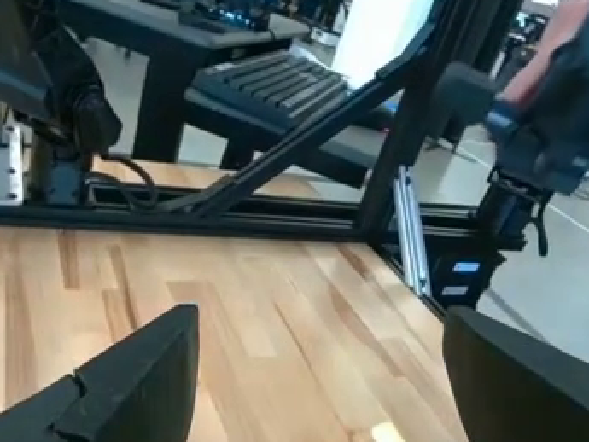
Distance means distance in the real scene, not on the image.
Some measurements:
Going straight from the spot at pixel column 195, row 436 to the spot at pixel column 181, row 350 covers 11.3 in.
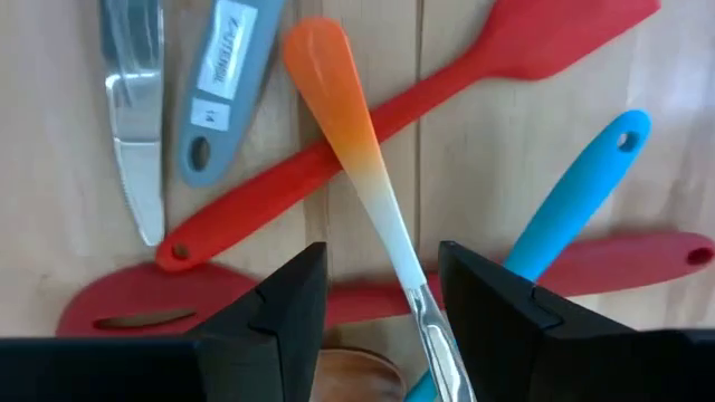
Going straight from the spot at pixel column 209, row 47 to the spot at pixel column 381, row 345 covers 5.3 in.
